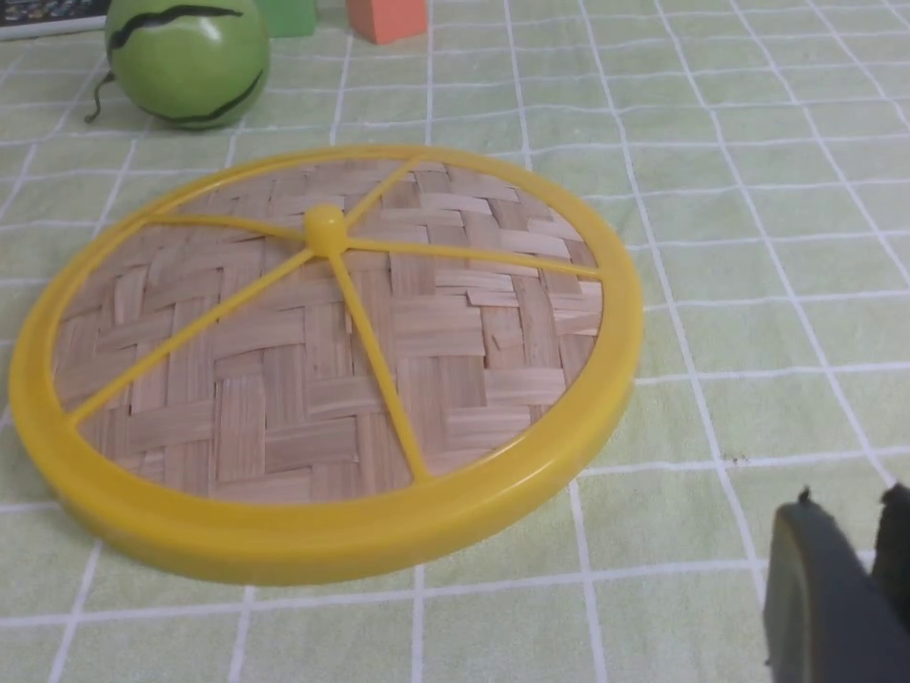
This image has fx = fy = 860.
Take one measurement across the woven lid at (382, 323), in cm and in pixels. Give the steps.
Actual size ≈ 18.6 cm
Opposite edges: (53, 372), (601, 292)
Size in the image = √((601 - 53)² + (372 - 292)²) = 554 px
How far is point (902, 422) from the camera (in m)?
0.284
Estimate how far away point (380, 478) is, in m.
0.248
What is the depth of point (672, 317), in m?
0.326
